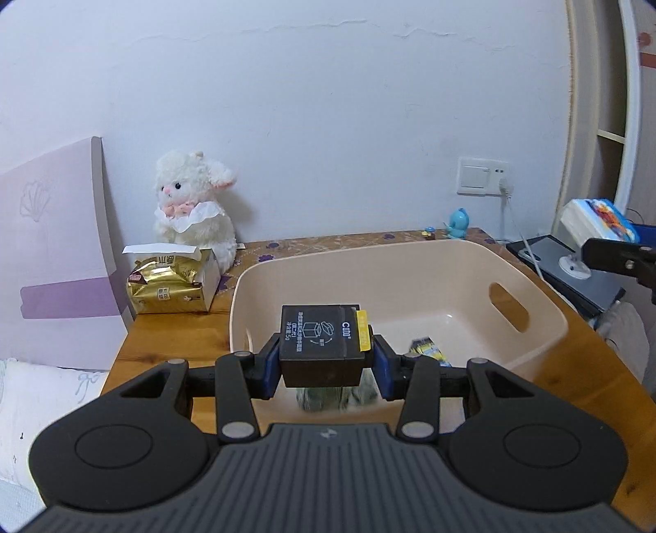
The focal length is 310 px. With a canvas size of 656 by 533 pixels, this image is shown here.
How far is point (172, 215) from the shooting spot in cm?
47.6

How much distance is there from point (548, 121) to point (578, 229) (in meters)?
0.730

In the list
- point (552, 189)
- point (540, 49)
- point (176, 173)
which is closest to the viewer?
point (176, 173)

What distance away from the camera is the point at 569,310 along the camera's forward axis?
1.347 ft

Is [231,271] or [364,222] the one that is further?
[364,222]

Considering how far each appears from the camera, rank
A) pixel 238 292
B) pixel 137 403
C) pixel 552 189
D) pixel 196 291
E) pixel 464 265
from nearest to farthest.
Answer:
pixel 137 403, pixel 238 292, pixel 464 265, pixel 196 291, pixel 552 189

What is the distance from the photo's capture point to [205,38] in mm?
426

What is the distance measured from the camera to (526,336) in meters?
0.280

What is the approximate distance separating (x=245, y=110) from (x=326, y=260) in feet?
1.225

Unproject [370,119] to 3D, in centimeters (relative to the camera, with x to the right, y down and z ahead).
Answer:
(8.3, -29.6, 56.4)

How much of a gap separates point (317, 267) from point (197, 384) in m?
0.261

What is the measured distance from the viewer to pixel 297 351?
12.8 cm

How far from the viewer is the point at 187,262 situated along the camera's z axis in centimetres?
43.6

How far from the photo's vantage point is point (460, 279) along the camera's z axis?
0.386m

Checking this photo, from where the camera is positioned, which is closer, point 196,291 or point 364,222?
point 196,291

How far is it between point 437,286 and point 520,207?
0.537 m

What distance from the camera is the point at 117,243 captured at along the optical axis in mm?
589

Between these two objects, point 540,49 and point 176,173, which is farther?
point 540,49

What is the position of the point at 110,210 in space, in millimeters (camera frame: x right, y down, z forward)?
(-492, -126, 553)

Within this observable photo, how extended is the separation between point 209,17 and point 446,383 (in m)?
0.659

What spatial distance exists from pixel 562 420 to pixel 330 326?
0.341 ft

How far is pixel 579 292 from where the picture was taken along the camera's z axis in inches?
20.30

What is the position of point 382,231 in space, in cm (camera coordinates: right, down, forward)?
(12.0, -8.0, 69.1)
